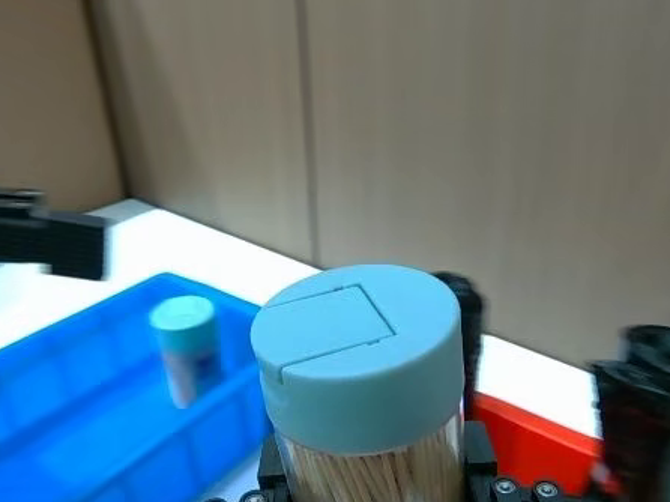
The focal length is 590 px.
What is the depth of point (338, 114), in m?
0.583
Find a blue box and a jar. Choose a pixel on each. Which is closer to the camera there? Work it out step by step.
Blue box: at (89, 460), depth ≈ 42.8 cm
Jar: at (356, 346), depth ≈ 11.5 cm
Compare the depths: 11.5 < 42.8
Answer: jar
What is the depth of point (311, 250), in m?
0.685
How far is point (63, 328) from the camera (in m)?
0.458
